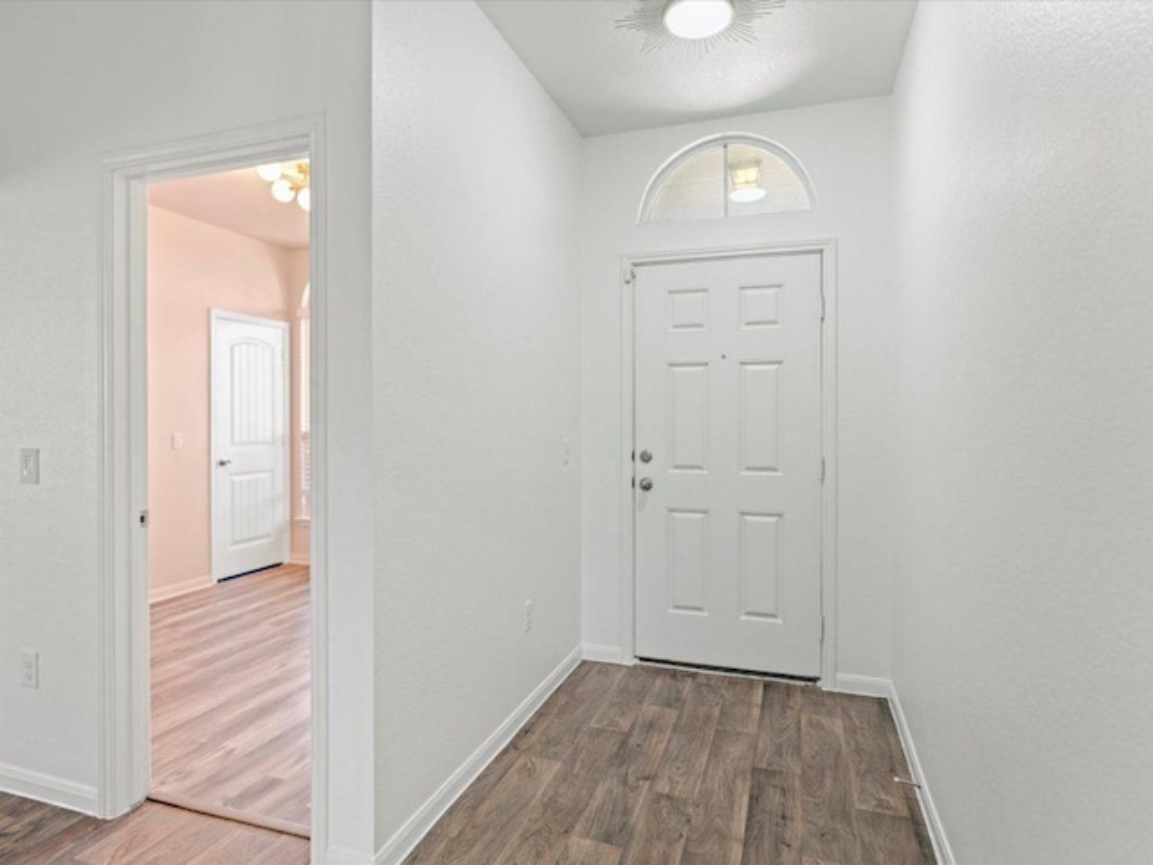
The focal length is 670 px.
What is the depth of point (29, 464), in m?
2.213
